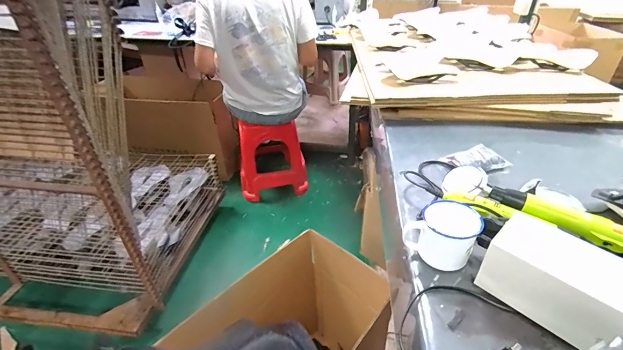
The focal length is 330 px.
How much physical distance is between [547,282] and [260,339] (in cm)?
38.5

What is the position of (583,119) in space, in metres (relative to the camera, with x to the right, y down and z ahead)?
(0.747, -0.152, 0.865)

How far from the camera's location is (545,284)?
401 mm

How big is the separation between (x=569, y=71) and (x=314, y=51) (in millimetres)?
1029

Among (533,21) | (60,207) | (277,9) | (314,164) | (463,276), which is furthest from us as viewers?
(314,164)

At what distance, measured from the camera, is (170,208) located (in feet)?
4.89

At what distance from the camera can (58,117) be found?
0.94 m

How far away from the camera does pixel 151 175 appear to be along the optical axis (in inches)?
66.19

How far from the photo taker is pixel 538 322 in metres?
0.42

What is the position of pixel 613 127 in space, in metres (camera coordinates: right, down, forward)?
(0.819, -0.128, 0.851)

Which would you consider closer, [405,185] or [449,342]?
[449,342]

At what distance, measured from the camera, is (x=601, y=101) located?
881mm

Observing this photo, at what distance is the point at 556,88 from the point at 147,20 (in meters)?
2.26

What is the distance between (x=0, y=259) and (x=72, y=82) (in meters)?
1.02

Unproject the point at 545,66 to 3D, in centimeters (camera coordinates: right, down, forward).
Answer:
(80.3, -37.1, 108.7)

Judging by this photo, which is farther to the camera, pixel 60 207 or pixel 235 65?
pixel 235 65

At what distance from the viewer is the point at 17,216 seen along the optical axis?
4.102 ft

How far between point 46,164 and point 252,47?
0.84m

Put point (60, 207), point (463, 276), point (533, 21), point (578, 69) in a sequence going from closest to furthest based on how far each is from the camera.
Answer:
point (463, 276) → point (578, 69) → point (60, 207) → point (533, 21)

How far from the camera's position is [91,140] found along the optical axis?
0.91 meters

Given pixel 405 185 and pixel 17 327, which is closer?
pixel 405 185

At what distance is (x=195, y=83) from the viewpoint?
6.885 ft

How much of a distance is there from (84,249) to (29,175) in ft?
1.12
